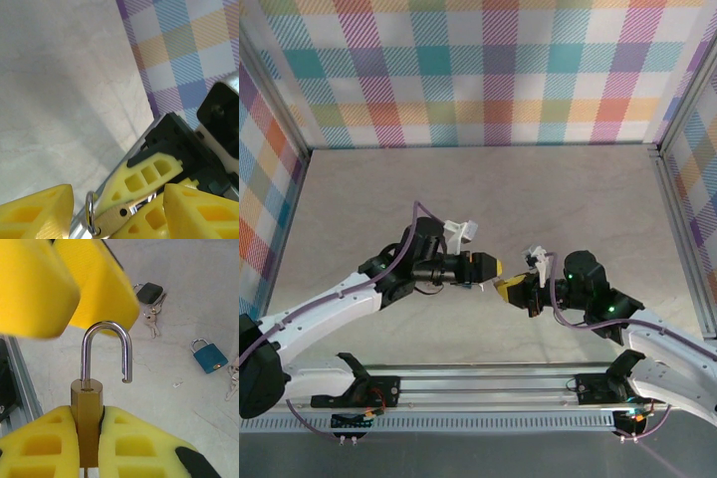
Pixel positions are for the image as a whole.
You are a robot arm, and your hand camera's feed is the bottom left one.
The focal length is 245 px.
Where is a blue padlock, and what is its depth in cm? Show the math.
Pixel: (210, 355)
Edges: (197, 361), (216, 347)
Apparent span = √((216 - 197)² + (361 - 347)²) = 24 px
Real span ≈ 2.4 cm
Depth = focal length × real span / apparent span = 245 × 2.4 / 24 = 24.5 cm
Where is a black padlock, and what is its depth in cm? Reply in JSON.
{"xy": [149, 292], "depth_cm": 35.2}
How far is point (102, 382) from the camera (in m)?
0.325
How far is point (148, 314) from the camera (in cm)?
34.1
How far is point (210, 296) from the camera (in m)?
0.306
